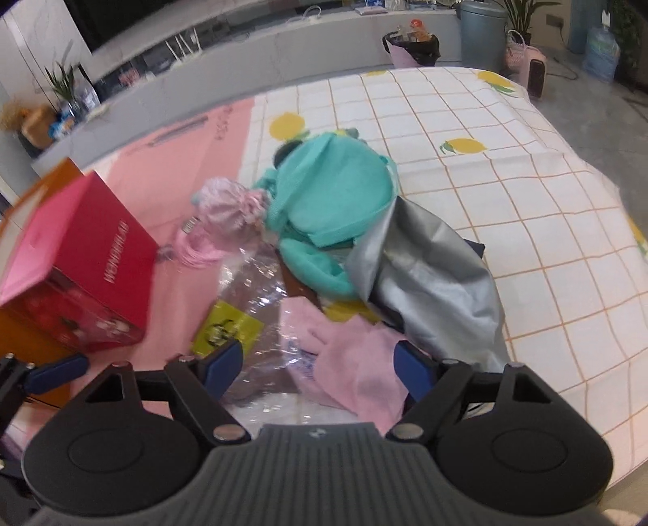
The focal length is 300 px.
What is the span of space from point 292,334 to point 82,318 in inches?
6.94

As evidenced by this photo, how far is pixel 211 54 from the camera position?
1.144m

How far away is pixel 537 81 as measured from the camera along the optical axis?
84.1 cm

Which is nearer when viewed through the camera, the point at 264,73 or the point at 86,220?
the point at 86,220

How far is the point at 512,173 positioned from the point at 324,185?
0.182 m

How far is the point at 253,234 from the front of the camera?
24.0 cm

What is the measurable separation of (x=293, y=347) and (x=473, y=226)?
0.539 feet

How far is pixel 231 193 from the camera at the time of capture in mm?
229

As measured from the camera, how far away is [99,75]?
1231mm

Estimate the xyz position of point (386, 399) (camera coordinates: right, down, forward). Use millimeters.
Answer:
(39, 74, 165)

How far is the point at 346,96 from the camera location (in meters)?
0.357

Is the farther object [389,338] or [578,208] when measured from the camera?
[578,208]

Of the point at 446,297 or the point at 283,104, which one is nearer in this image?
the point at 446,297

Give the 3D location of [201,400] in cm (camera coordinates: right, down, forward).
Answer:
(-3.0, 3.2, 6.7)

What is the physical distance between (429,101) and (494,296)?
28.5 cm

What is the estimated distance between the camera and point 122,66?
1243 mm

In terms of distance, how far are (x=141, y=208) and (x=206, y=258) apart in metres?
0.160

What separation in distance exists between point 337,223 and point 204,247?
5.07 inches

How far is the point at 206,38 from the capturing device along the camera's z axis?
120.5 centimetres

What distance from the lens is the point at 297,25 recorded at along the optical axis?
1.101 metres

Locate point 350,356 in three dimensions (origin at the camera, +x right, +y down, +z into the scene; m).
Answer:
(0.018, 0.050, 0.181)

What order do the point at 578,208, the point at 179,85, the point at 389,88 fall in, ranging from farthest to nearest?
the point at 179,85 > the point at 389,88 > the point at 578,208

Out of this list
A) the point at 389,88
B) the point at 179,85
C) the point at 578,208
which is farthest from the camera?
the point at 179,85
